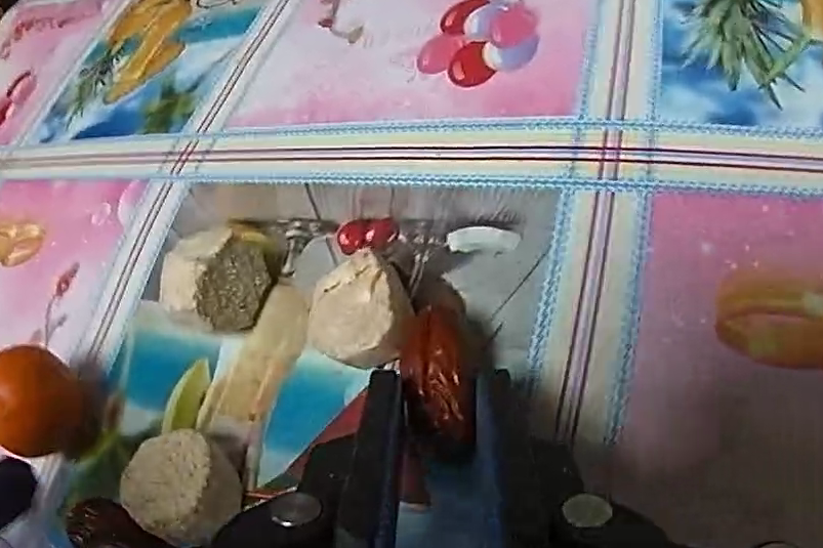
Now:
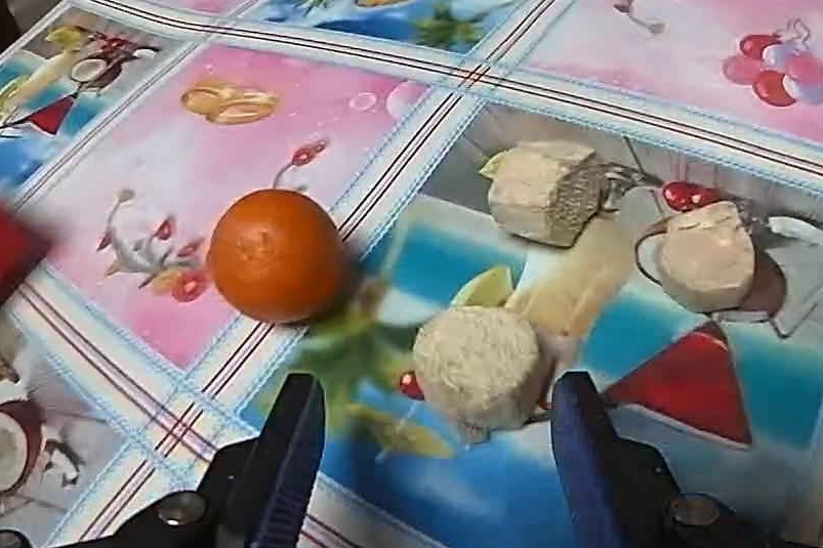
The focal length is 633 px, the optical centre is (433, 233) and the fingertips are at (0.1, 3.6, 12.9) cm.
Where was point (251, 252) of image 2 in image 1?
out of view
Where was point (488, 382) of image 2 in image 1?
[175, 509]
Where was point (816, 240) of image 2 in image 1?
[503, 245]
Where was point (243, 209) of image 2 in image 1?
out of view
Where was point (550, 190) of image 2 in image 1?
[193, 291]
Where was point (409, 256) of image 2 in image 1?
[137, 366]
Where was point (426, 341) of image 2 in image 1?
[128, 482]
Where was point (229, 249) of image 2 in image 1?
out of view
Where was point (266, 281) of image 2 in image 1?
[9, 436]
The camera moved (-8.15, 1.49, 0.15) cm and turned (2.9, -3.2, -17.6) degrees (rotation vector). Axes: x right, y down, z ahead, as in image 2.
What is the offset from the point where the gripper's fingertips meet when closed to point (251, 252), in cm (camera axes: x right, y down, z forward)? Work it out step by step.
Match in image 1: out of view, so can't triangulate
Estimated depth ≈ 14.5 cm
Right of the camera = (x − centre x) × depth ÷ focal length = (251 − 433) × 14.5 ÷ 633 = -4.2 cm
Down from the camera = (y − centre y) × depth ÷ focal length = (252 − 233) × 14.5 ÷ 633 = 0.4 cm
Offset = (right, down, depth) − fingertips = (-4.2, 0.4, 14.5) − (0.1, 3.6, 12.9) = (-4.3, -3.2, 1.6) cm
If I closed now, would that point be between the fingertips? no
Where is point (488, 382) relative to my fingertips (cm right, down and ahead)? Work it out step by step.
Match in image 1: (175, 509)
Lens distortion: too large to triangulate
Estimated depth ≈ 12.6 cm
Right of the camera = (x − centre x) × depth ÷ focal length = (488 − 433) × 12.6 ÷ 633 = 1.1 cm
Down from the camera = (y − centre y) × depth ÷ focal length = (382 − 233) × 12.6 ÷ 633 = 3.0 cm
Offset = (right, down, depth) − fingertips = (1.1, 3.0, 12.6) − (0.1, 3.6, 12.9) = (1.0, -0.6, -0.3) cm
If I closed now, would that point be between the fingertips? yes
